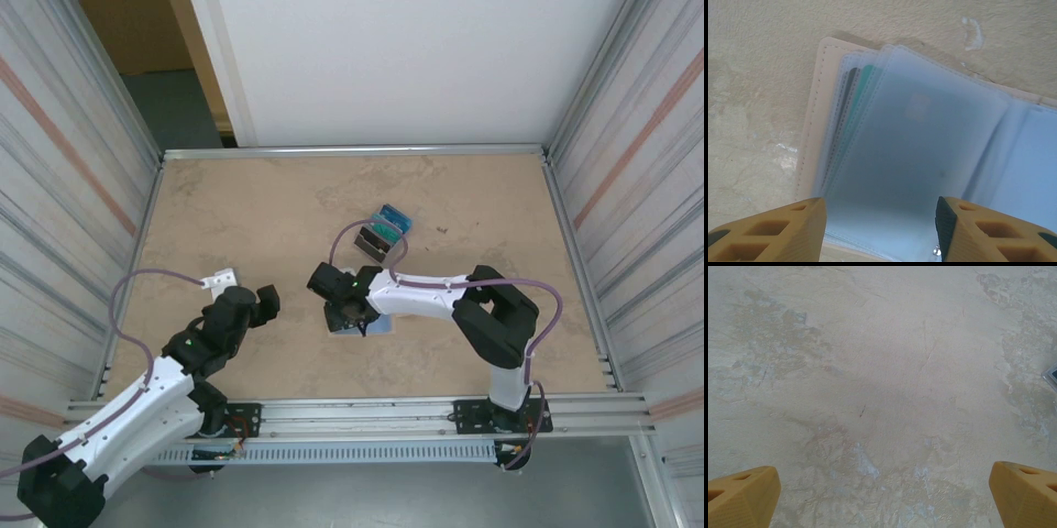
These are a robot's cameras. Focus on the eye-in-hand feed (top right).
Query: Does the open card holder seen at 810,120 lie closer than 0.03 meters to the tips of the claw? Reply YES or NO.
Result: NO.
